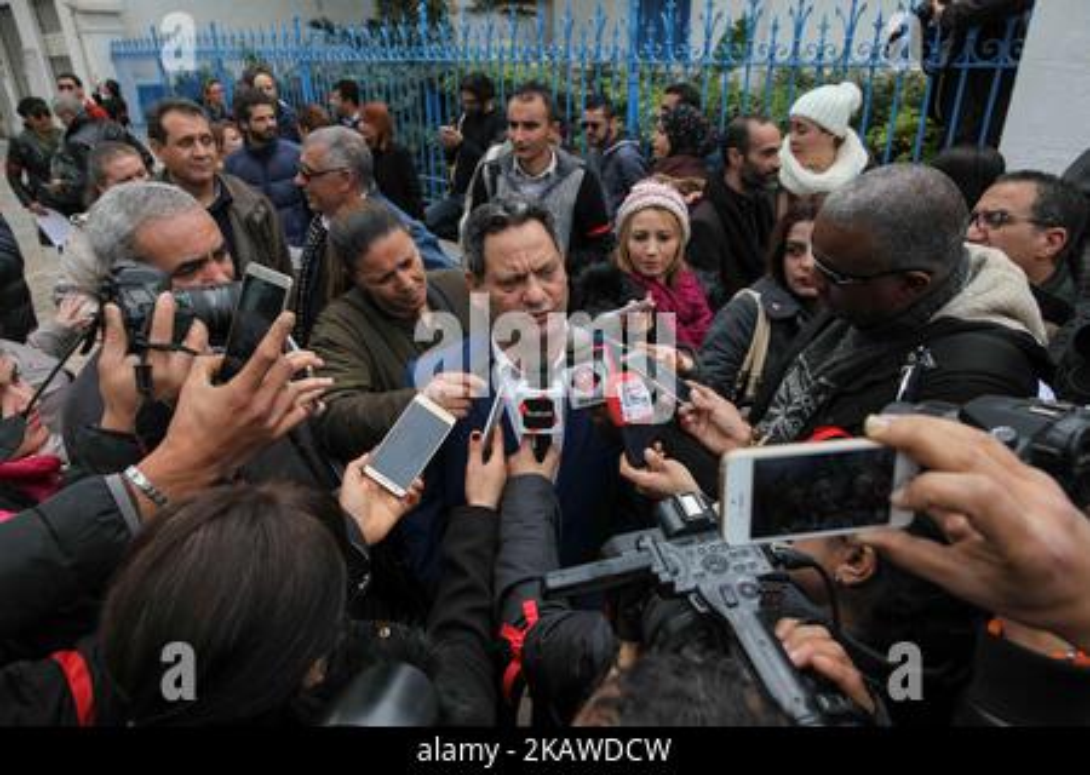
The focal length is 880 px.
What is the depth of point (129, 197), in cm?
103.1
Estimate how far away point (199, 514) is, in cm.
60.8
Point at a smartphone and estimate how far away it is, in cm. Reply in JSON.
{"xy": [812, 490], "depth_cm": 61.9}
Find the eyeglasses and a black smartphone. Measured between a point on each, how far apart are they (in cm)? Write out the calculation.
Eyeglasses: at (853, 277), depth ≈ 88.3 cm
Black smartphone: at (253, 316), depth ≈ 87.7 cm
Difference in the image plane ≈ 60.2 cm
Depth difference = 88.3 - 87.7 = 0.6 cm
Straight-line distance = √(difference in the image plane² + depth difference²) = √(60.2² + 0.6²) = 60.2 cm
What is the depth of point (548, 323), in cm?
112.8
